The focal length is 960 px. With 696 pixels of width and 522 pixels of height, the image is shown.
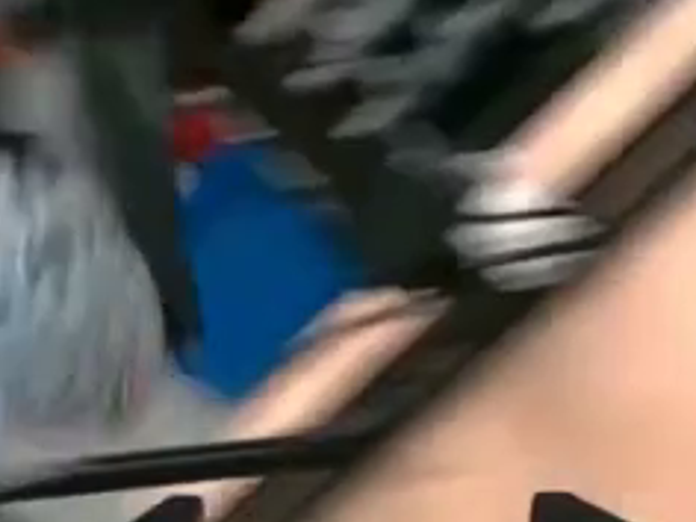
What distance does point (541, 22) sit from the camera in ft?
7.658

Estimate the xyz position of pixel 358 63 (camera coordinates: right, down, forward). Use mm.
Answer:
(16, -442, 2236)

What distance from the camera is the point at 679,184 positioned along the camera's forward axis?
67.3 centimetres

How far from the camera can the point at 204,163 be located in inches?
106.29

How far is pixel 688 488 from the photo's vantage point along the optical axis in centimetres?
51.8

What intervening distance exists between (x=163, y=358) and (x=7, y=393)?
1.23 inches

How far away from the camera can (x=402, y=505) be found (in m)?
0.651

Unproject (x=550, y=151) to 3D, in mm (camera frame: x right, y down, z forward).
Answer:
(160, -85, 798)

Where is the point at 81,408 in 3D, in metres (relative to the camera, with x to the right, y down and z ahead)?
(-0.041, 0.023, 0.142)

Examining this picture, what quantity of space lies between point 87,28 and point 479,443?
51.3 cm

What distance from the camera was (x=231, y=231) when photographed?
2.304 m

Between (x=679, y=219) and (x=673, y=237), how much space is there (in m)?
0.014

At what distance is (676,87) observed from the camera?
729 millimetres

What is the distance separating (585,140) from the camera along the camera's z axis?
0.773m

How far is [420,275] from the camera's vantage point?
653mm

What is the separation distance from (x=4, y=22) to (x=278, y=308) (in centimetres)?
221.4

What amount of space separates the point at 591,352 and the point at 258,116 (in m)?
0.264
